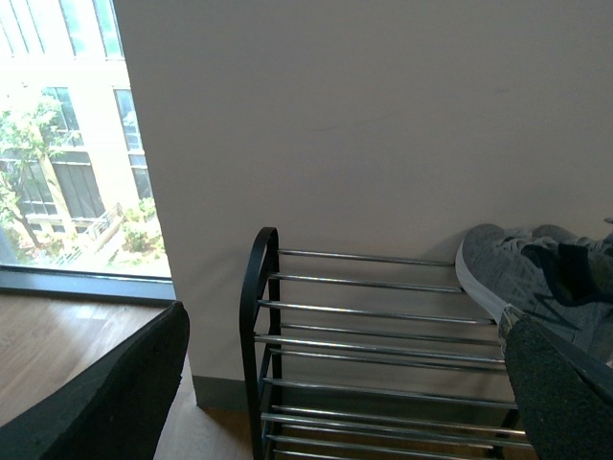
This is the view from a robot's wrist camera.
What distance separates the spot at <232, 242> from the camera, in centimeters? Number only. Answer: 60
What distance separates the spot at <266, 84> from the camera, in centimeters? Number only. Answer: 48
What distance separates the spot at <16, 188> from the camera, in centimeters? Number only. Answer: 105
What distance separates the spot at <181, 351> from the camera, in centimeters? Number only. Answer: 10
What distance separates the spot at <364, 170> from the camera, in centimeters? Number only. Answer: 53
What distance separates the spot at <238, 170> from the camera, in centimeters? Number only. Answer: 54
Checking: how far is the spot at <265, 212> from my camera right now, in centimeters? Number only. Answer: 57
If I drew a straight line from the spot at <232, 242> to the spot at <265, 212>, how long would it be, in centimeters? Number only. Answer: 8
